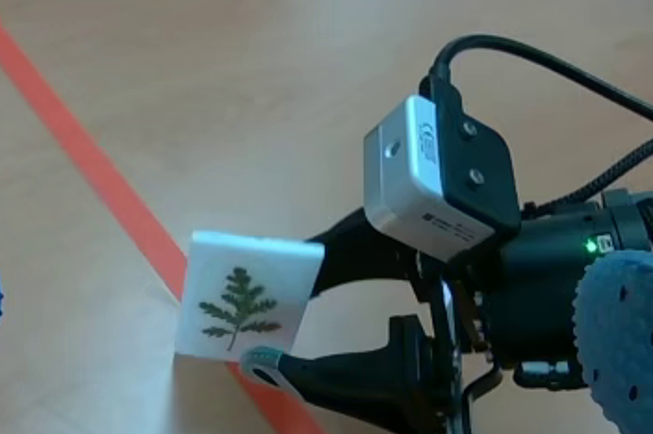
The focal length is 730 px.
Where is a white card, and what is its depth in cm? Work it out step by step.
Location: (247, 286)
Edges: (185, 289), (304, 307)
Size in the image = √((304 - 185)² + (307 - 289)²) = 120 px
True size ≈ 5.2 cm
Depth = focal length × true size / size in the image = 730 × 5.2 / 120 = 31.6 cm
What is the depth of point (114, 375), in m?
0.345
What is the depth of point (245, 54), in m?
0.518
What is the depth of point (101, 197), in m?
0.417
